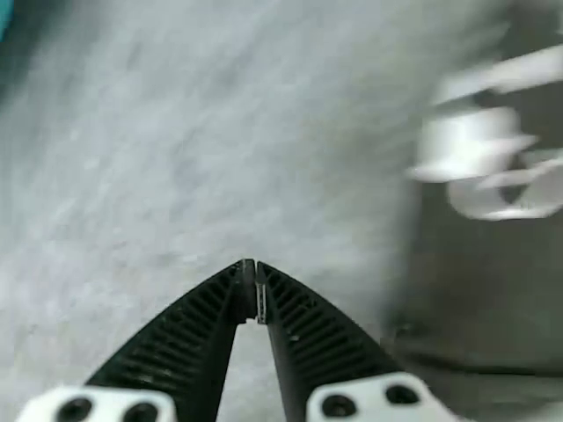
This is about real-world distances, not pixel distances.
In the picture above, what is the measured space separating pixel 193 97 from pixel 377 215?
9.2cm

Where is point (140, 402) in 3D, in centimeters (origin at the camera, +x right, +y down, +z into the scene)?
(-2.4, 3.5, 7.2)

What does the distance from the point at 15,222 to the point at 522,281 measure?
225 mm

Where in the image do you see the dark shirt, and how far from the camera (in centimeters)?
(474,290), 18.2 centimeters

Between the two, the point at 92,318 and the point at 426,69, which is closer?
the point at 426,69

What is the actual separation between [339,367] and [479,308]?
0.420 feet

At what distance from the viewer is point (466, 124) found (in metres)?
0.163

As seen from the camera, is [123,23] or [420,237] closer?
[123,23]

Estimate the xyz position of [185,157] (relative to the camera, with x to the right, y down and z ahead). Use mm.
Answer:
(-36, -20, 166)

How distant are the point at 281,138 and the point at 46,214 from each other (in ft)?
0.347

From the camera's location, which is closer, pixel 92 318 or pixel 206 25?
pixel 206 25

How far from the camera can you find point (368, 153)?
166 mm

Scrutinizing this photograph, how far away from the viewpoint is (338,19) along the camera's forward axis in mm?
150

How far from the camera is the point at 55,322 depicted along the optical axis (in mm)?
187

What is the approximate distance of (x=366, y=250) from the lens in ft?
0.586

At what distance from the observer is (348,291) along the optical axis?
184 mm

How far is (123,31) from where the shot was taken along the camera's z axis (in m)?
0.151

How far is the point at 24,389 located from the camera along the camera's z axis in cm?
19.6
